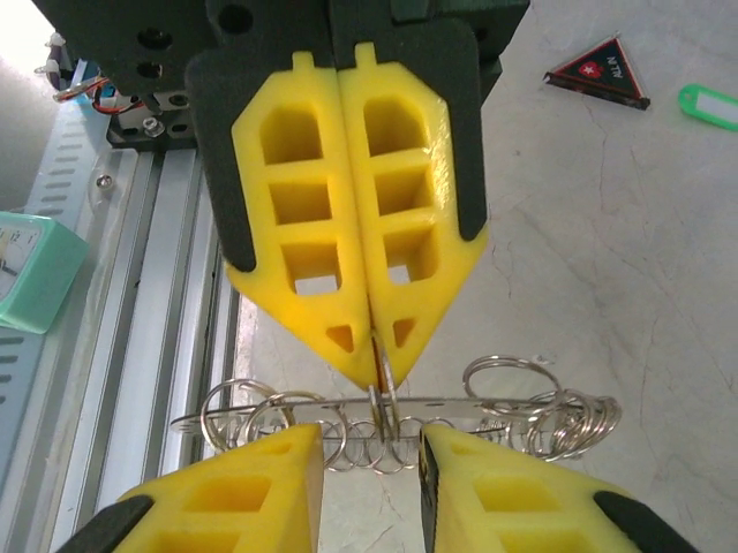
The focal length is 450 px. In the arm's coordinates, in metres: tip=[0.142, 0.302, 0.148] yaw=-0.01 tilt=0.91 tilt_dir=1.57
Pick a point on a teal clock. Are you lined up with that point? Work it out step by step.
Teal clock: at (35, 271)
Where the gripper would land if lowered straight down: (374, 477)
Offset right in the image ≈ -0.181 m
Offset up in the image ≈ 0.101 m
Image right, in the arm's axes = (cos(yaw), sin(yaw)) = (cos(-0.01), sin(-0.01)) = (1.000, -0.010)
Image up, in the arm's axes = (-sin(yaw), cos(yaw)) = (0.010, 1.000)
Move = offset right * image right + offset up * image up = -0.181 * (1.000, -0.010) + 0.101 * (0.010, 1.000) = (-0.180, 0.103) m
Goal = tip + move = (0.142, 0.302) + (-0.180, 0.103) = (-0.038, 0.405) m
Length of the move = sqrt((-0.180)^2 + 0.103^2) = 0.207 m
Lined up (within 0.02 m)? 0.207 >= 0.02, so no
